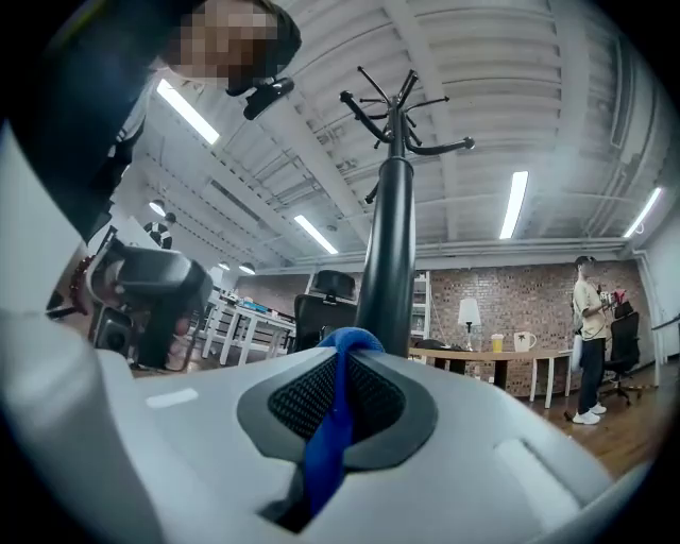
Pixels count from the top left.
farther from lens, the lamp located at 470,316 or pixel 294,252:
Pixel 294,252.
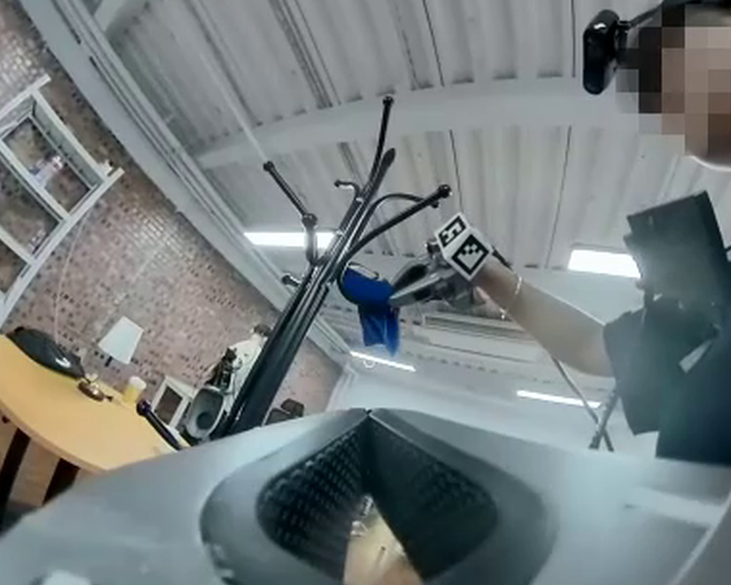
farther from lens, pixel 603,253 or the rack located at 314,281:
Pixel 603,253.
